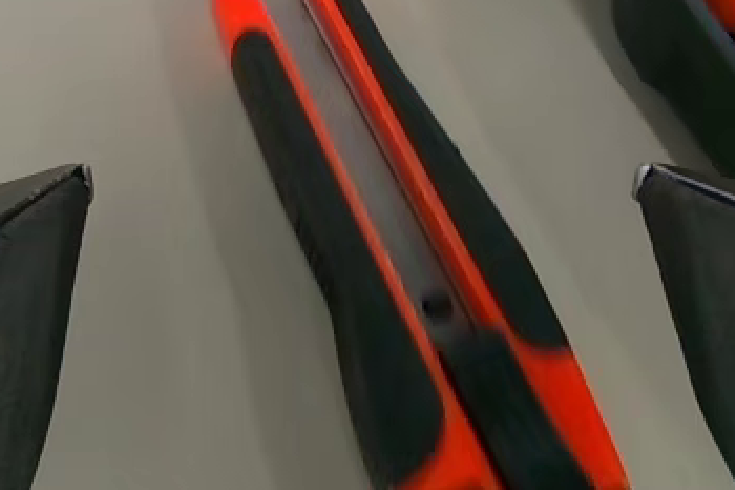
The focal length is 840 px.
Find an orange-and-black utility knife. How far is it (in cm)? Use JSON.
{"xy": [494, 465], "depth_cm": 12.1}
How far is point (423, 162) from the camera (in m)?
0.147
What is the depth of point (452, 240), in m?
0.140
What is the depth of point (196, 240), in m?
0.149
